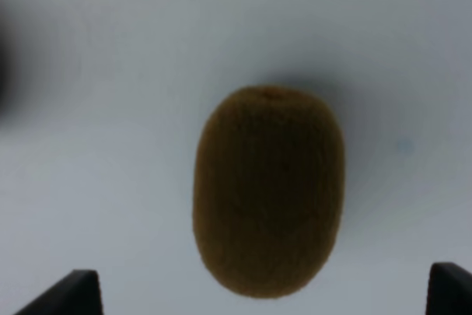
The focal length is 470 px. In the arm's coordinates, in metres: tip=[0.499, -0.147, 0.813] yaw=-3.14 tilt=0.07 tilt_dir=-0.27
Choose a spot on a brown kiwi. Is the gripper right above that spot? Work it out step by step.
Brown kiwi: pixel (268, 187)
Where the gripper would land: (270, 224)
Offset right in the image ≈ -0.001 m
Offset up in the image ≈ 0.013 m
Image right, in the arm's axes = (cos(yaw), sin(yaw)) = (cos(-3.14), sin(-3.14)) = (-1.000, -0.002)
Image up, in the arm's axes = (-sin(yaw), cos(yaw)) = (0.002, -1.000)
Move = offset right × image right + offset up × image up = -0.001 × (-1.000, -0.002) + 0.013 × (0.002, -1.000) = (0.001, -0.013) m
New position = tip + move = (0.499, -0.147) + (0.001, -0.013) = (0.500, -0.160) m
Length of the move = √(0.001² + (-0.013)²) = 0.013 m
Lined up (within 0.02 m)? 0.013 < 0.02, so yes
